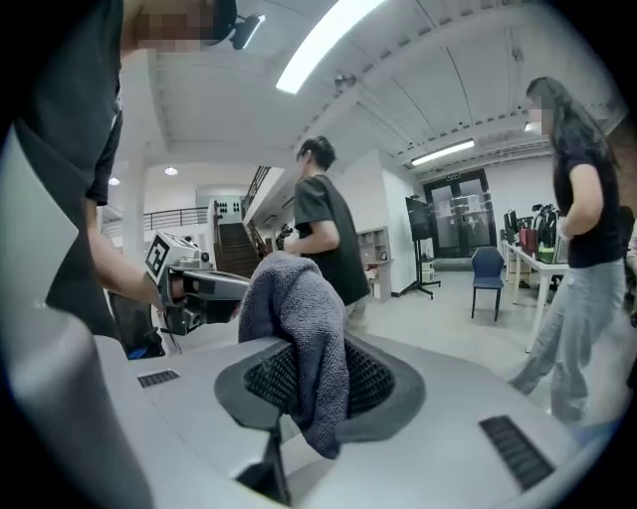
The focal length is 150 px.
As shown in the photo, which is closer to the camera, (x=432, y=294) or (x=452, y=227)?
(x=432, y=294)

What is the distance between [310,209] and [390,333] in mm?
1777

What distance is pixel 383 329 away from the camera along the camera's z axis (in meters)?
1.75

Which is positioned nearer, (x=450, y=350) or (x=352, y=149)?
(x=450, y=350)

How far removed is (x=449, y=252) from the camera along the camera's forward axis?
392.9cm

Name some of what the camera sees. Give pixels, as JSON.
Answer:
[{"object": "cloth", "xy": [301, 319]}]

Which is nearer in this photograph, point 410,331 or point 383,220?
point 410,331

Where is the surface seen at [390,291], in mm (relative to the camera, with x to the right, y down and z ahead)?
(1323, 671, 2751)

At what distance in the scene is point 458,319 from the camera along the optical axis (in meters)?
1.47

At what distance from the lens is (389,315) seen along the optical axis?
2079mm

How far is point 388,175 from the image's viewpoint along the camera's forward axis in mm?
2710

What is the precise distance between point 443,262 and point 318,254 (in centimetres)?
522.8

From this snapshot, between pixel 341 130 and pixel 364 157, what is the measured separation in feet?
3.00

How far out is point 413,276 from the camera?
313.5 cm

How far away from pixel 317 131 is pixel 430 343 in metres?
3.09

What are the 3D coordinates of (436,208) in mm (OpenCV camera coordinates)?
(3686, -1586, 4092)

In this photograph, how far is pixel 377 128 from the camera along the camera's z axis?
6.717ft

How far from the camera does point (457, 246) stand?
3.70 meters
